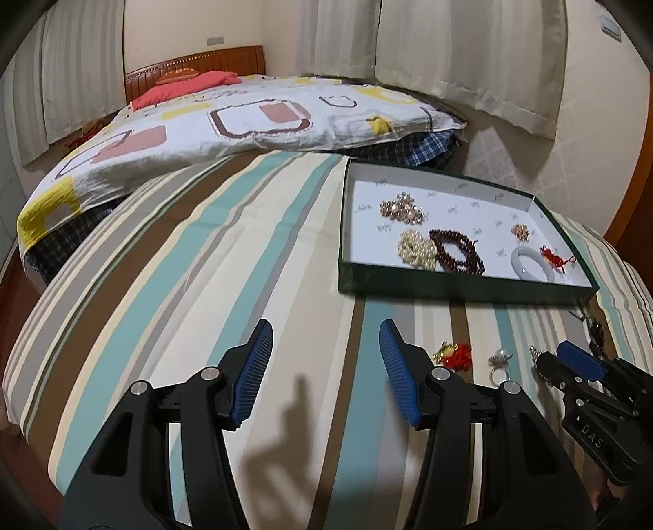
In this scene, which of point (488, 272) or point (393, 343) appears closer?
point (393, 343)

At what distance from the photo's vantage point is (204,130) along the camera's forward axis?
0.47 m

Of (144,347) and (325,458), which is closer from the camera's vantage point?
(325,458)

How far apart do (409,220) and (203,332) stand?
24.0 centimetres

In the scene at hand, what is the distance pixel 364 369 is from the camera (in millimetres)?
158

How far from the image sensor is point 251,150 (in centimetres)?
48.7

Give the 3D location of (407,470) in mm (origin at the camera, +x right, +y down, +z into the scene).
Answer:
(48, 124, 106)

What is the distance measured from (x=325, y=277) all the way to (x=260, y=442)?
0.14 m

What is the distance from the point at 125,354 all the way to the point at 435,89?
3.679 feet

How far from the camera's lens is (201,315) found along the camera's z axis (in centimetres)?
18.0

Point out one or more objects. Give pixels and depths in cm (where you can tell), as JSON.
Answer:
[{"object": "wooden headboard", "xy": [196, 65]}, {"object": "patterned quilt", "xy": [244, 118], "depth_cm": 53.5}, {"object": "red charm", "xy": [457, 355], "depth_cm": 15.5}]

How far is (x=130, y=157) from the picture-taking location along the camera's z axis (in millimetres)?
356

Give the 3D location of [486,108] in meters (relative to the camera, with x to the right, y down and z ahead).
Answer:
(0.603, -0.584, 0.668)

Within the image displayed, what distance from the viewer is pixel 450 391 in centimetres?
6.4

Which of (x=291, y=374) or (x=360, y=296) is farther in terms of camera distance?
(x=360, y=296)

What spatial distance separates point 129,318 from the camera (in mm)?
169

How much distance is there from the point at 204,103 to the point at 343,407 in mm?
975

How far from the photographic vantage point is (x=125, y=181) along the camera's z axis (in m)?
0.36
